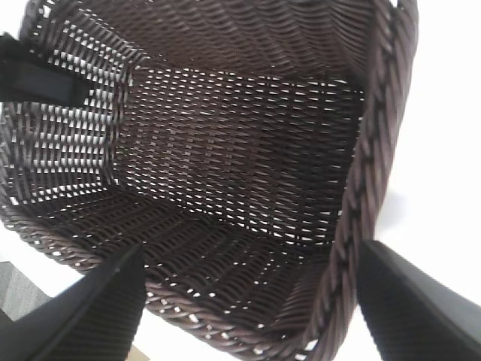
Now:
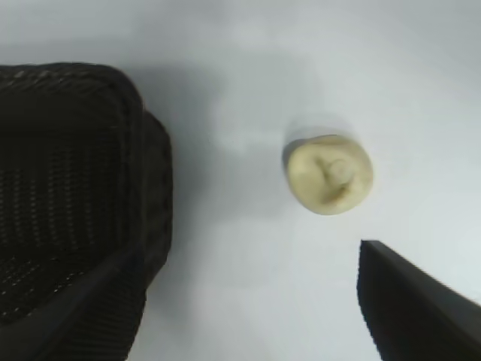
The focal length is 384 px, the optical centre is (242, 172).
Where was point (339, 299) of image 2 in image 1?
out of view
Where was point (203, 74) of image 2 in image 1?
out of view
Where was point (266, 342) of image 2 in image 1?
out of view
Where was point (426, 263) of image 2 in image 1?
out of view
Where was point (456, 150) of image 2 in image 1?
out of view
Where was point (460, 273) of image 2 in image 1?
out of view
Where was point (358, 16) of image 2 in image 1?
out of view
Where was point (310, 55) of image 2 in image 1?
out of view
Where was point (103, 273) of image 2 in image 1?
on the gripper
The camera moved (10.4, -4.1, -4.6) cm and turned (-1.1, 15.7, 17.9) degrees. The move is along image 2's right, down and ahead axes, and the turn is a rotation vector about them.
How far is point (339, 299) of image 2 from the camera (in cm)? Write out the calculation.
In image 1: out of view, so can't triangulate
Depth by eye: about 30.7 cm
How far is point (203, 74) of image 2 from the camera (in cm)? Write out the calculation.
In image 1: out of view, so can't triangulate
Depth by eye: about 34.8 cm
